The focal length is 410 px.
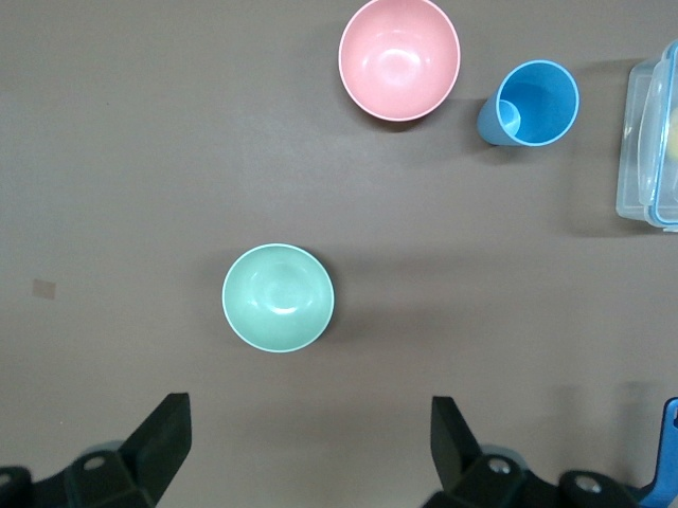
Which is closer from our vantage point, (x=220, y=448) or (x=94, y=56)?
(x=94, y=56)

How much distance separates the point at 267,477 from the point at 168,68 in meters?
0.572

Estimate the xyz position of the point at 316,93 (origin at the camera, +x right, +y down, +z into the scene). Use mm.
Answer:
(-32, -202, 510)

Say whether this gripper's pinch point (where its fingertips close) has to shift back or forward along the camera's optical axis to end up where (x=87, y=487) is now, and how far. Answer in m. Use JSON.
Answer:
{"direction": "back", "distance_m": 0.068}

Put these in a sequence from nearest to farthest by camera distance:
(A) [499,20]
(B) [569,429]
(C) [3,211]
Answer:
(A) [499,20] < (C) [3,211] < (B) [569,429]

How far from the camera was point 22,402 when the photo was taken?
1.886 feet

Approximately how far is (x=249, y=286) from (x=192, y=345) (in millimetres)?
123

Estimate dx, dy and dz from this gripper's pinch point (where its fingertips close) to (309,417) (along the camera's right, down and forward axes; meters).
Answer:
(-0.034, 0.168, 0.411)

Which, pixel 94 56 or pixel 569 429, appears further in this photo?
pixel 569 429

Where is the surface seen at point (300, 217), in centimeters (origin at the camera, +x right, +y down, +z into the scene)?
(-5.4, -5.0, 53.5)

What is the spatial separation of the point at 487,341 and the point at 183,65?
532 millimetres

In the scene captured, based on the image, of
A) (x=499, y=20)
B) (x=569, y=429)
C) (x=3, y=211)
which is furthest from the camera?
(x=569, y=429)

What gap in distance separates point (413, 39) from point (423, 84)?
0.052 metres

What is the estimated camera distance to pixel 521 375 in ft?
1.841

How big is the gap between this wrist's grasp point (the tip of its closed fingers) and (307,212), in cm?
38.9

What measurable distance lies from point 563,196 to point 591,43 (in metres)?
0.187

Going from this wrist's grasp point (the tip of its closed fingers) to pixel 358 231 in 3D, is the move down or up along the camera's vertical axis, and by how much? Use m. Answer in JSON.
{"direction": "up", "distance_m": 0.092}

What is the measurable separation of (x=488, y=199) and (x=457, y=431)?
0.452 metres

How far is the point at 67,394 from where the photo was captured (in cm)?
57.2

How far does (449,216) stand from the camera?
531 millimetres

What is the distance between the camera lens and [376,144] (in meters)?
0.519

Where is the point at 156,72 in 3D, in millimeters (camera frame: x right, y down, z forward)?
(-232, -229, 508)

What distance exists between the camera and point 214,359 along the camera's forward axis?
1.851 feet

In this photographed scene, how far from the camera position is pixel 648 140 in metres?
0.464

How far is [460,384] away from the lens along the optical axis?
0.564 m

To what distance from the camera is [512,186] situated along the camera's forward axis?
0.524 meters
